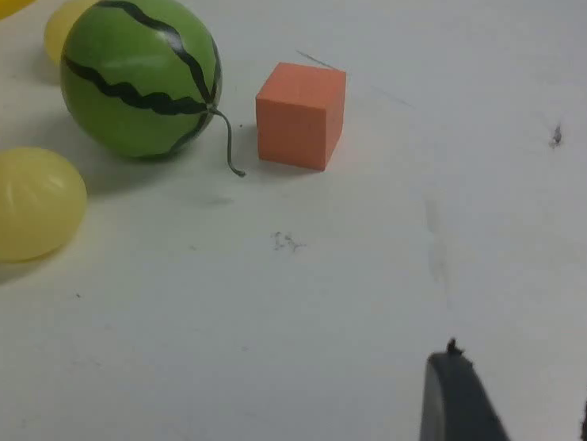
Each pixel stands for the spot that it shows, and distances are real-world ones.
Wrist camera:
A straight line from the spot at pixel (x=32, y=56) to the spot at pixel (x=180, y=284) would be 21.9cm long.
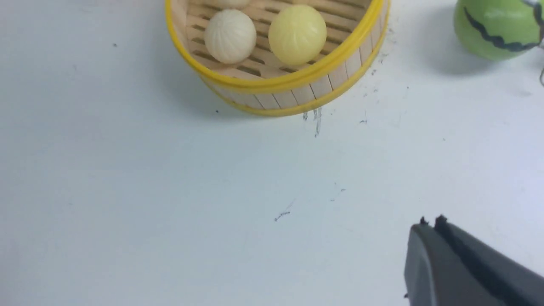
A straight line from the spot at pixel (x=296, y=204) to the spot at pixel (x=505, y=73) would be 22.6cm long.
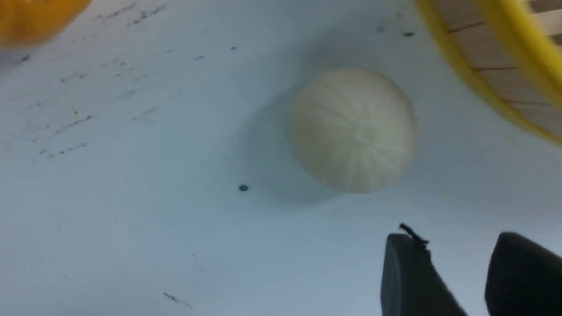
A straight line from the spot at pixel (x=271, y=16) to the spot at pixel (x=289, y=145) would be 5.7cm long.
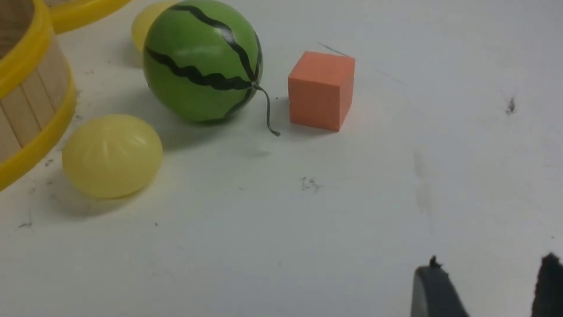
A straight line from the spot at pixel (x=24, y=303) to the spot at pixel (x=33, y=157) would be 10.9cm long.
